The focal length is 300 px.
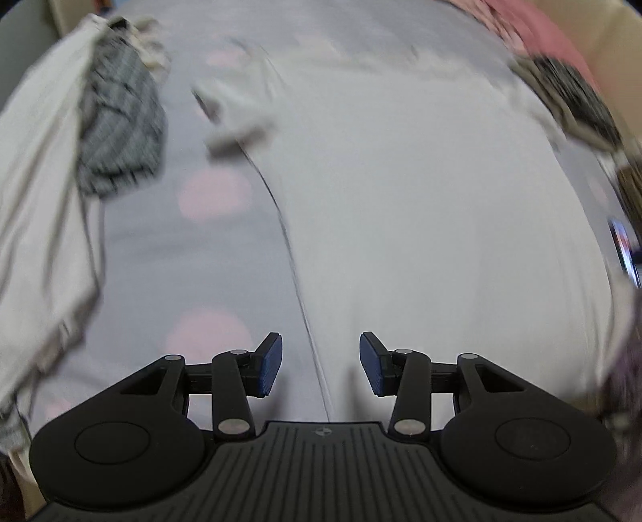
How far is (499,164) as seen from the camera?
1.052 ft

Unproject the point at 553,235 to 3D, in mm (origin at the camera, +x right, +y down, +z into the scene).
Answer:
(289, -35, 284)

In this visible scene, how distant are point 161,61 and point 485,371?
55.5 centimetres

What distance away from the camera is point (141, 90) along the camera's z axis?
291 millimetres

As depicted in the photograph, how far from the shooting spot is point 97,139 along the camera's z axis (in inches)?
9.34

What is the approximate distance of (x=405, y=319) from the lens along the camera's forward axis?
0.227 m

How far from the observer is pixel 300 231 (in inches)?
9.99

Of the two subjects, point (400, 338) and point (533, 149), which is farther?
point (533, 149)

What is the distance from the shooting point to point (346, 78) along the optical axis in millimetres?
364

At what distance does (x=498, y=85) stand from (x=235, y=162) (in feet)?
1.773

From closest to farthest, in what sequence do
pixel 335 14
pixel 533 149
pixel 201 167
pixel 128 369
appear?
pixel 128 369, pixel 201 167, pixel 533 149, pixel 335 14

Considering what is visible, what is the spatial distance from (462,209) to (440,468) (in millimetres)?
281

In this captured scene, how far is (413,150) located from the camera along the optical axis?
11.98 inches

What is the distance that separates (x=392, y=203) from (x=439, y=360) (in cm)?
14.9

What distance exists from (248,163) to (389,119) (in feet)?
0.582

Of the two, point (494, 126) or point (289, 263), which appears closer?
point (289, 263)

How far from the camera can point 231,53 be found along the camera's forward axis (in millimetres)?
388

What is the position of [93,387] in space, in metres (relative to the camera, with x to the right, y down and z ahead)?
(-0.193, 0.105, 0.180)

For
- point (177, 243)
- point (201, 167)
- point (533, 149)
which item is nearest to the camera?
point (177, 243)

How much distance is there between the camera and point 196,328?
215 mm

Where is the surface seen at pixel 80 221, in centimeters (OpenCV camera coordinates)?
(-22.9, -4.0, 21.0)

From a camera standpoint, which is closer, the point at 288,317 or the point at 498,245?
the point at 288,317

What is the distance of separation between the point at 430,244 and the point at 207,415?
234 millimetres
